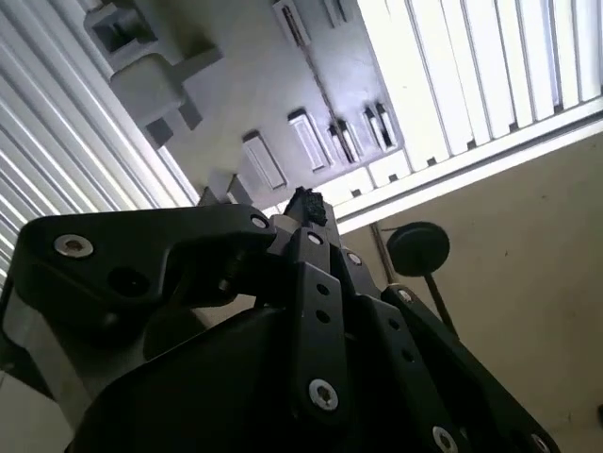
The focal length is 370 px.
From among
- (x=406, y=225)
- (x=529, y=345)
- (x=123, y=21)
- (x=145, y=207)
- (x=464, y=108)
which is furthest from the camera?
(x=529, y=345)

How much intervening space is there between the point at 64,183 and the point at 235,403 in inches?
15.74

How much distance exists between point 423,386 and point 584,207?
1535 millimetres

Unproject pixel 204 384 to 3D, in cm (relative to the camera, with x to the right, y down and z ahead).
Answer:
(-1.6, 2.7, 6.2)

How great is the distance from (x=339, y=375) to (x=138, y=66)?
18.6 centimetres

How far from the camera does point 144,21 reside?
0.971 feet

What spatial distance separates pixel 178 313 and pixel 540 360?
81.23 inches

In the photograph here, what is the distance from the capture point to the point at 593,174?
120.7 centimetres

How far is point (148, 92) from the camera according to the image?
19.5 cm

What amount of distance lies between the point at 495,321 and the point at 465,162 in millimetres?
1448

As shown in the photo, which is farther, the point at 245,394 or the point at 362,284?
the point at 362,284

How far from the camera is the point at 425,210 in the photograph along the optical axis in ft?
4.164

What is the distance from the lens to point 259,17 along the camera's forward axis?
0.972 feet

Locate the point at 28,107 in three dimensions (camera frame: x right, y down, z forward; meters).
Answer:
(-0.250, -0.109, 0.340)

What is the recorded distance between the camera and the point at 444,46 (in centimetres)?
31.3

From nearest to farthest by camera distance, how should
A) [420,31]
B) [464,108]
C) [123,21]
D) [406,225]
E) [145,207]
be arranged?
[123,21] → [420,31] → [464,108] → [145,207] → [406,225]

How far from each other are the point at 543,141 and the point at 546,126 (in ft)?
0.047

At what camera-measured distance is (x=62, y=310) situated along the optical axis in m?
0.064

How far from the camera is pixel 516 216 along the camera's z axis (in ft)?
4.232

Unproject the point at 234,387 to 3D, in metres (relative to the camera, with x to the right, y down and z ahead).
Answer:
(-0.011, 0.028, 0.064)

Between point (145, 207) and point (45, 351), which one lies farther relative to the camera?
point (145, 207)

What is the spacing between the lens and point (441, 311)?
1.033 meters

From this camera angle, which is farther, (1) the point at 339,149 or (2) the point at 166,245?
(1) the point at 339,149
